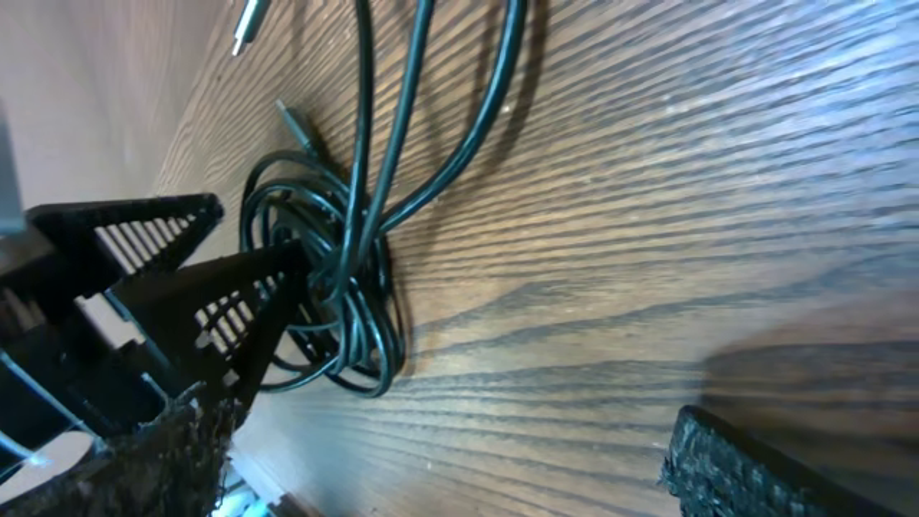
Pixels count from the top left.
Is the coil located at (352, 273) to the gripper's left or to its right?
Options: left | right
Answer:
left
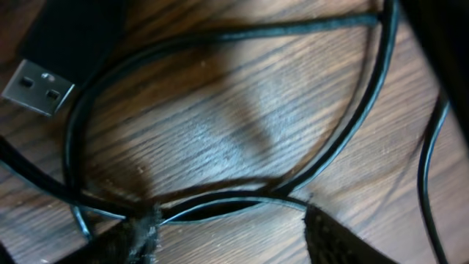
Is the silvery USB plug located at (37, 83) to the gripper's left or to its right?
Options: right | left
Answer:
left
